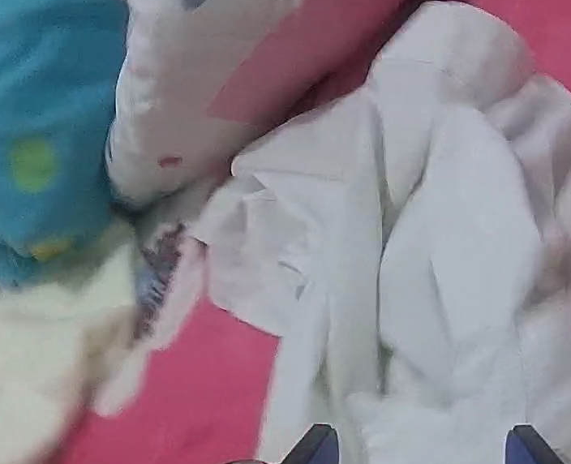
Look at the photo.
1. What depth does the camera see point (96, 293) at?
23.1 in
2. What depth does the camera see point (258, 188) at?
17.0 in
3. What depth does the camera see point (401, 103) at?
11.6 in
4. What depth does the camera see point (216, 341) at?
17.4 in
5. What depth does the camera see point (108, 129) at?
22.4 in
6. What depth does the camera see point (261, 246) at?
15.8 in
